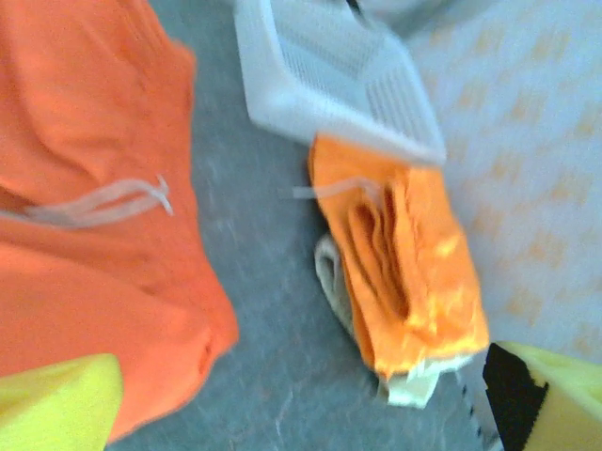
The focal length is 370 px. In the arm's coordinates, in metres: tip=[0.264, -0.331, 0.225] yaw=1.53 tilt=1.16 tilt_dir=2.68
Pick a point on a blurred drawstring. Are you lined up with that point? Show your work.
Blurred drawstring: pixel (103, 201)
Going straight down, the gripper lands at: (75, 414)
Offset right in the picture: about -0.026 m, after correcting for the viewing angle (in raw pixels, the point is right of the landing spot)
Offset up in the picture: about 0.143 m
Picture right, in the arm's axes = (cos(yaw), sin(yaw)) = (cos(1.53), sin(1.53)) = (0.041, 0.999)
Picture up, in the arm's axes = (-sin(yaw), cos(yaw)) = (-0.999, 0.041)
Move = offset right * picture right + offset up * picture up = -0.026 * (0.041, 0.999) + 0.143 * (-0.999, 0.041) = (-0.144, -0.020) m
Goal = tip + move = (0.264, -0.331) + (-0.144, -0.020) = (0.120, -0.351) m
Length of the move = sqrt((-0.144)^2 + (-0.020)^2) = 0.145 m
Lined up (within 0.02 m)? 0.145 >= 0.02, so no
